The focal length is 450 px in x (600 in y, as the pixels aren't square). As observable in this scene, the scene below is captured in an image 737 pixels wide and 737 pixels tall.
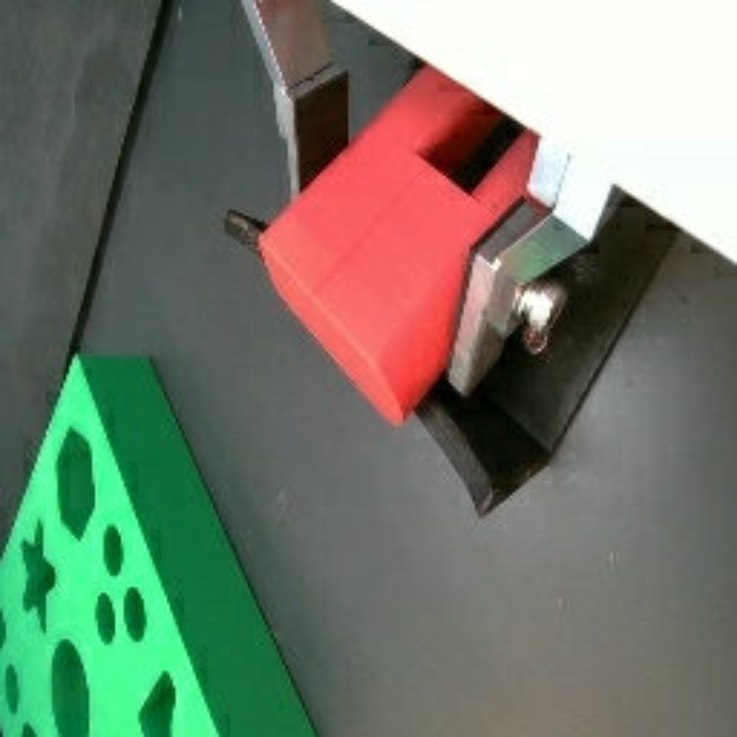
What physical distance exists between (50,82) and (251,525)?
27.1cm

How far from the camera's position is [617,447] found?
161 mm

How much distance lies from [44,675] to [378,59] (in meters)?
0.357

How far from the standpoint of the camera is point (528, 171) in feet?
0.485

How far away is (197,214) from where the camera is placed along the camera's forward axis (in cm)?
29.5

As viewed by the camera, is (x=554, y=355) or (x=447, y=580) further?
(x=447, y=580)

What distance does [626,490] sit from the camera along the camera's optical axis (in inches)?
6.28

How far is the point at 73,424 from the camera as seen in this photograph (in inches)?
11.13

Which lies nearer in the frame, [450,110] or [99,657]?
[450,110]

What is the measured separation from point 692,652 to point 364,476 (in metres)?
0.134

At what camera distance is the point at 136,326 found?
33.2 centimetres

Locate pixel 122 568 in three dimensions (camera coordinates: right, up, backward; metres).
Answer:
(-0.132, -0.082, -0.249)

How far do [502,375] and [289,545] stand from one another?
0.451 ft

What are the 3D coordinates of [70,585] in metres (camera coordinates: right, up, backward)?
(-0.183, -0.102, -0.282)

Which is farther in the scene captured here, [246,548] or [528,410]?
[246,548]

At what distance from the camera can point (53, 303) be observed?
360 mm

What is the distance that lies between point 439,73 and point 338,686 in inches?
8.44

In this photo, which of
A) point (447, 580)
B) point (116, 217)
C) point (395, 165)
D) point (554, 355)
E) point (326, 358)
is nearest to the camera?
point (395, 165)

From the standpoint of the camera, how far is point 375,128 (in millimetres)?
160

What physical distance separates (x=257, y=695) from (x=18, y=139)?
1.072ft

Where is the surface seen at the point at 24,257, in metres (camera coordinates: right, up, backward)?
(-0.260, 0.066, -0.346)

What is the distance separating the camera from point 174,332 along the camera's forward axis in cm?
30.7

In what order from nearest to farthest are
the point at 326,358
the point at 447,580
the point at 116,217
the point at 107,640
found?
1. the point at 447,580
2. the point at 326,358
3. the point at 107,640
4. the point at 116,217
